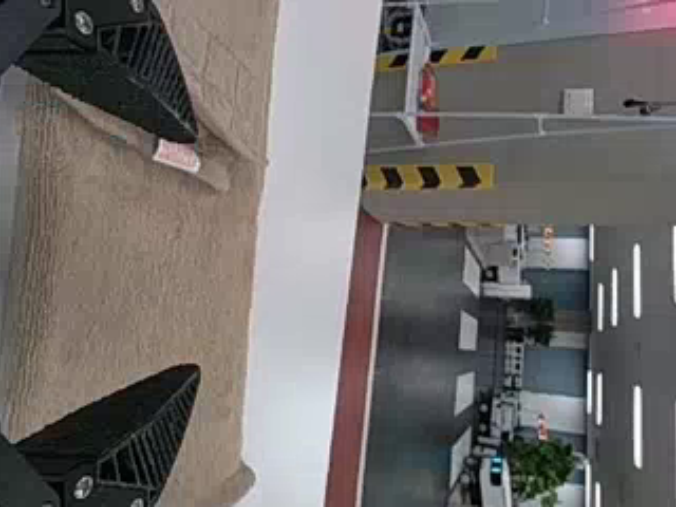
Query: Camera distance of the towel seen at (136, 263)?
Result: 9.6 inches.
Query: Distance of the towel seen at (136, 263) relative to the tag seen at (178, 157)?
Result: 2.3 inches.
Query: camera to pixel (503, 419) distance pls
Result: 337.5 inches.
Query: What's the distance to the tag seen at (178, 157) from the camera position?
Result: 9.9 inches.
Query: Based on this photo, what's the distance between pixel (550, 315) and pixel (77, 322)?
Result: 563.6 inches.
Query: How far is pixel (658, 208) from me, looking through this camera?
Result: 83.8 inches.
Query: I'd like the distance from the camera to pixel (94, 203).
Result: 8.7 inches.
